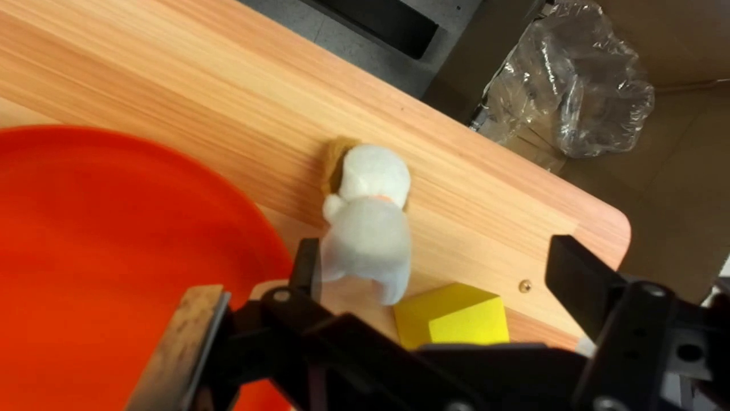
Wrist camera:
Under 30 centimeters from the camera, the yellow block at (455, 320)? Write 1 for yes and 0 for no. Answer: 1
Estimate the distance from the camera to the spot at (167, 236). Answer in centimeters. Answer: 18.7
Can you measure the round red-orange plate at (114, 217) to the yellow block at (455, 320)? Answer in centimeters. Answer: 16.0
